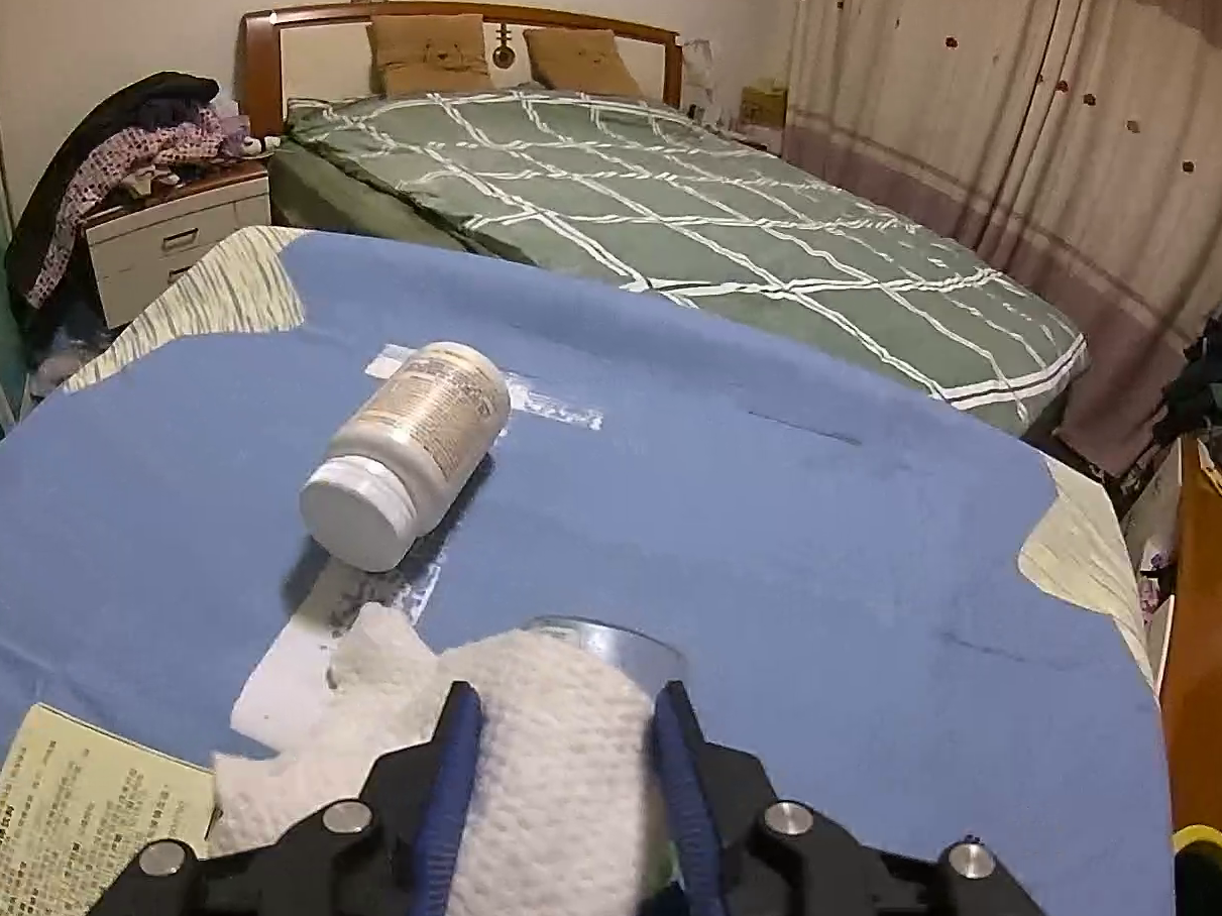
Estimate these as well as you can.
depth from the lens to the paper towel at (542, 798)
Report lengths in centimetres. 10.1 cm
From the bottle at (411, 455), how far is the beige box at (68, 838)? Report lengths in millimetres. 150 mm
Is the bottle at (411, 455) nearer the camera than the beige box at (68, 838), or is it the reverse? the beige box
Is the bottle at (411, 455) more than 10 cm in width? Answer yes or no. no
